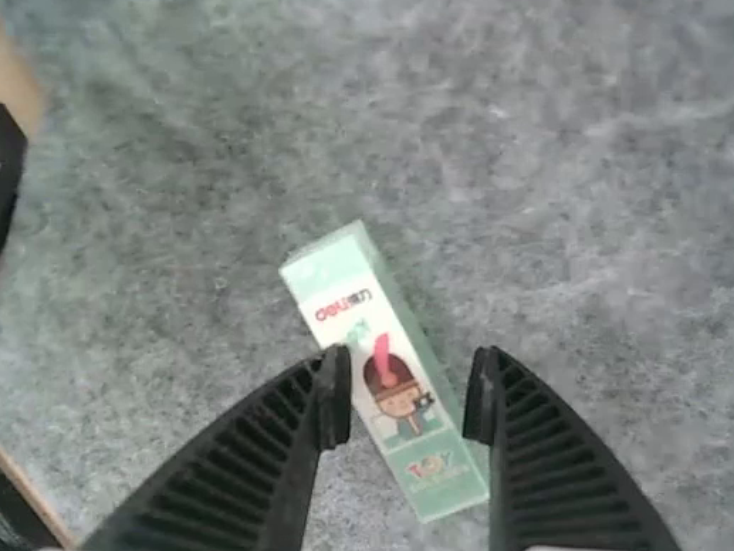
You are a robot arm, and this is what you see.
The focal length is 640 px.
[request] For this image, determine the depth of pixel (625, 303). Report lengths in metres. Leave out the unit.
[reply] 0.13
[request] Find the distance between pixel (138, 389) and the camera. Report lengths in metres. Leave out the unit.
[reply] 0.14
[request] What's the distance from my viewpoint to pixel (172, 68)? Report lengths in metres. Leave out the unit.
[reply] 0.12
[request] Pixel (4, 77) — depth? Report lengths in metres. Leave out the unit.
[reply] 0.12
[request] Depth to pixel (473, 308), please. Report lengths in metres. Leave out the unit.
[reply] 0.13
[request] Taking depth into account, what's the distance between pixel (138, 389) and pixel (473, 308)? Report lengths in metres. Leave out the unit.
[reply] 0.07
[request] Quick one: depth of pixel (392, 381)? Report lengths in metres. Leave out the unit.
[reply] 0.12
[request] Where along the depth axis is pixel (570, 382), counting from the camera? Report lengths in metres. Leave out the unit.
[reply] 0.13
